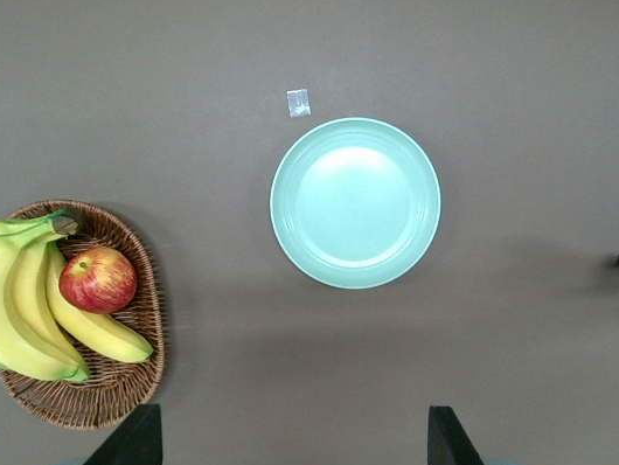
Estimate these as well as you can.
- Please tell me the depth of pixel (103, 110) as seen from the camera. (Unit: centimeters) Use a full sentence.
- Pixel (103, 110) appears at a camera distance of 54.4 cm.
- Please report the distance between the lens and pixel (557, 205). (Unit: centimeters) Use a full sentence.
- In this image, the depth of pixel (557, 205) is roughly 54.1 cm.
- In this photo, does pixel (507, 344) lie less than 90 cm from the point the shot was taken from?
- yes
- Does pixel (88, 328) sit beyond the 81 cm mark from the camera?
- no
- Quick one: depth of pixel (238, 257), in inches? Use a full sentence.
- Pixel (238, 257) is at a depth of 21.9 in.
